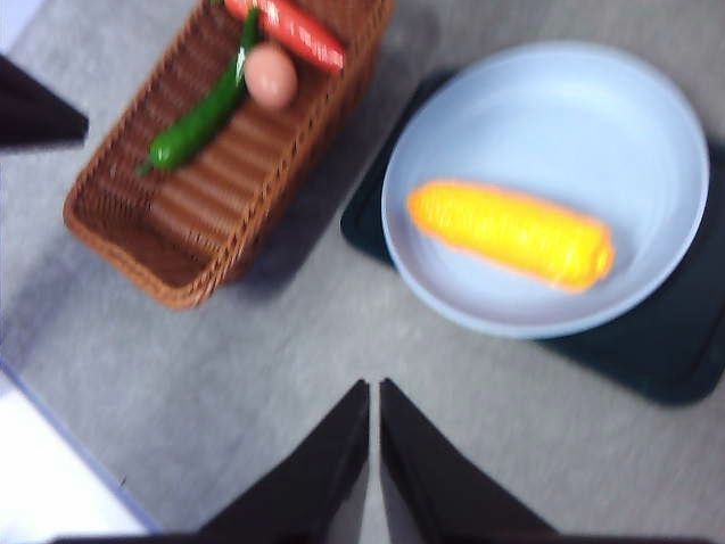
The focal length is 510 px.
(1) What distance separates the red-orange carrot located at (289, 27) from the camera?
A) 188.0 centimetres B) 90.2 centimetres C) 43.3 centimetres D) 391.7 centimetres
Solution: C)
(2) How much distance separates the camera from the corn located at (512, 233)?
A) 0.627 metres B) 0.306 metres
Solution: B)
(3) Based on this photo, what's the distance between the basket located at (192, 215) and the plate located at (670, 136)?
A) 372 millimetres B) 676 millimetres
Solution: A)
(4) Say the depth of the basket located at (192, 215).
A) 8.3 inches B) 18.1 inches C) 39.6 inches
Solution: B)
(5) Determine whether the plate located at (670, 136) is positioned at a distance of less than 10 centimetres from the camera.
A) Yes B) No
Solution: B)
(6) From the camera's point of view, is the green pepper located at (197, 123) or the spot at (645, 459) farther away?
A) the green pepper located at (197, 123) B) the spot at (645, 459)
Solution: A)
